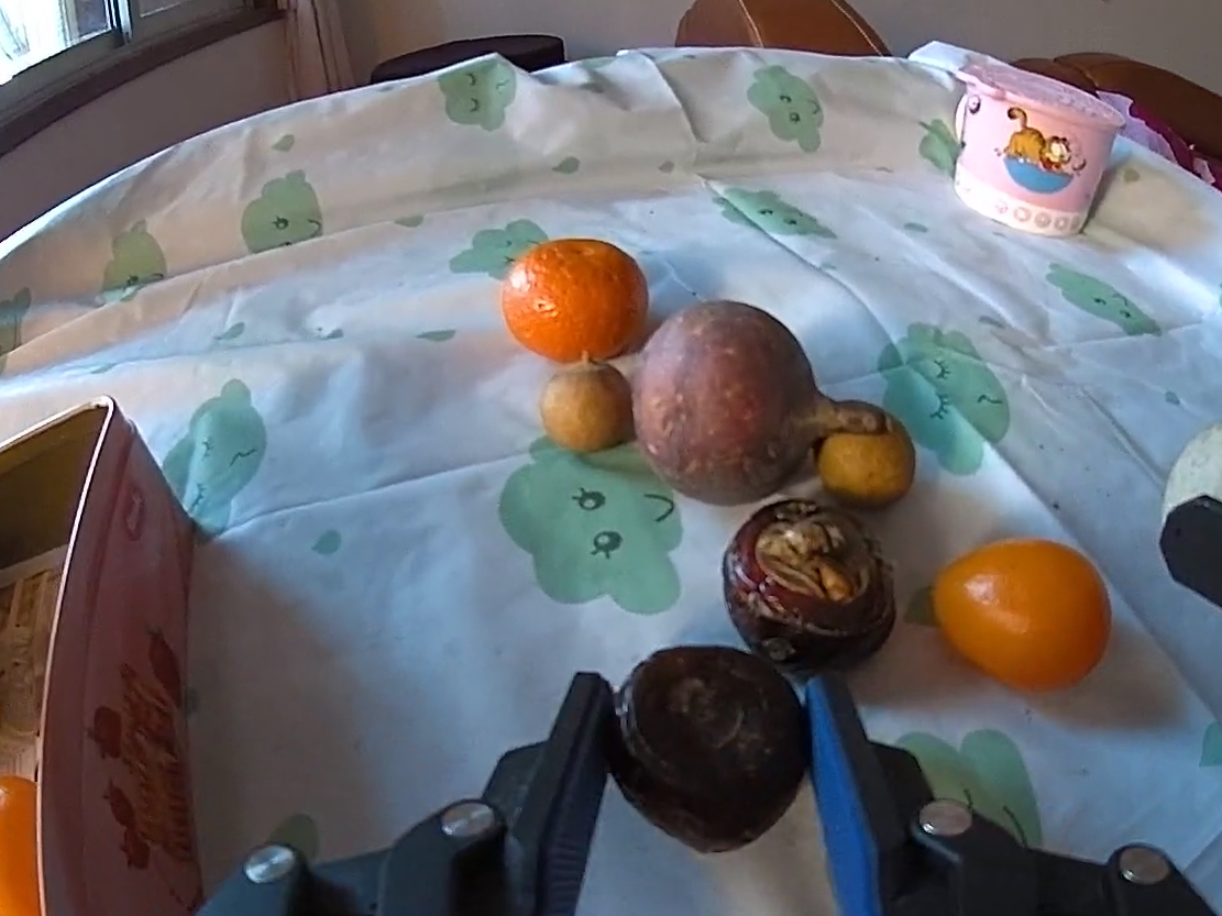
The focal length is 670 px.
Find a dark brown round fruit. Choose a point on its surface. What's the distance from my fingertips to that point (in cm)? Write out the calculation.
Where the fingertips would meet: at (705, 698), depth ≈ 13.1 cm
Dark brown round fruit: at (711, 745), depth ≈ 10.2 cm
Ahead = object depth − fingertip depth = 10.2 − 13.1 = -2.9 cm
Right of the fingertips ≈ 0.1 cm
Down from the fingertips ≈ 0.0 cm
Distance = √(ahead² + right² + down²) = √((-2.9)² + 0.1² + 0.0²) = 2.9 cm
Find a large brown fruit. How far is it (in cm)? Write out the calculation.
Pixel: (728, 403)
Edge pixels: (651, 339), (797, 468)
Size in the image = √((797 − 651)² + (468 − 339)²) = 195 px
True size ≈ 4.4 cm
Distance = focal length × true size ÷ size in the image = 670 × 4.4 ÷ 195 = 15.1 cm
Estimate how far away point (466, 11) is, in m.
1.71
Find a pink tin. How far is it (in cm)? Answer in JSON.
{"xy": [1034, 134], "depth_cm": 28.3}
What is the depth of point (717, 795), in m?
0.10
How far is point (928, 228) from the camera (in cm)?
30.4
